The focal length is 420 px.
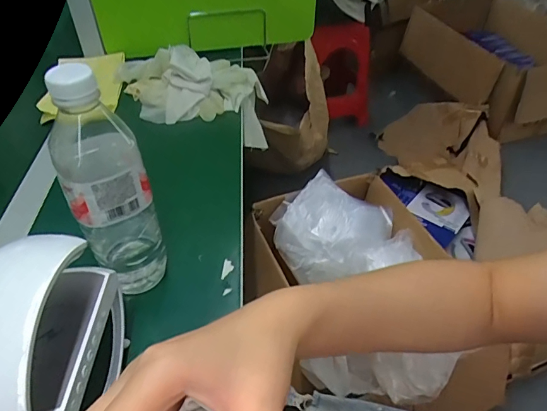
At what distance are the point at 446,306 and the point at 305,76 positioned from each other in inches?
42.22

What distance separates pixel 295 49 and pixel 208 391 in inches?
45.32

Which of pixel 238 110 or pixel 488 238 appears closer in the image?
pixel 238 110

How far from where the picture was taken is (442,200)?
4.095 feet

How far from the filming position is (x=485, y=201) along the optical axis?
1.129 meters

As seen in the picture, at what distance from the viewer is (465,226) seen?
1194 mm

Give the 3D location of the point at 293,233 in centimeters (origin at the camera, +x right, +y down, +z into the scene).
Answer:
(5.1, 7.3, 108.7)

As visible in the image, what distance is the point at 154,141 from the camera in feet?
2.058

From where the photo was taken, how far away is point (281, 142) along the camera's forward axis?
126.3 centimetres

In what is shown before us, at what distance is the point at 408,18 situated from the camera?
1832mm

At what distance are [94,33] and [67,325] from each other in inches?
23.36

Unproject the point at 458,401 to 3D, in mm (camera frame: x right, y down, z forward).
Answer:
(391, 415, 890)

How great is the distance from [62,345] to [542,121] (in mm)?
1966

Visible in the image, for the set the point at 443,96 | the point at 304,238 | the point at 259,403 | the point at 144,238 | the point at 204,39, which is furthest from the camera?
the point at 443,96

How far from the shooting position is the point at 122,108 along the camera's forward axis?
0.648 meters

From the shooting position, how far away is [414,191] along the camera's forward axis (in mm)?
1266

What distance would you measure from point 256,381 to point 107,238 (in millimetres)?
274

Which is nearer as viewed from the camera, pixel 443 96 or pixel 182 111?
pixel 182 111

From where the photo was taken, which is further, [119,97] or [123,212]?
[119,97]

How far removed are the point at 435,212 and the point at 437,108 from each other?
2.101ft

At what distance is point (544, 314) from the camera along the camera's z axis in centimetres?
30.2

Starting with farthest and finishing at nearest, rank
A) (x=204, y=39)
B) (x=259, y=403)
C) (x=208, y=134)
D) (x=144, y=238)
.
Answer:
(x=204, y=39) > (x=208, y=134) > (x=144, y=238) > (x=259, y=403)

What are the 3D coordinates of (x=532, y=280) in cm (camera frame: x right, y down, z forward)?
(19.6, 5.6, 31.7)
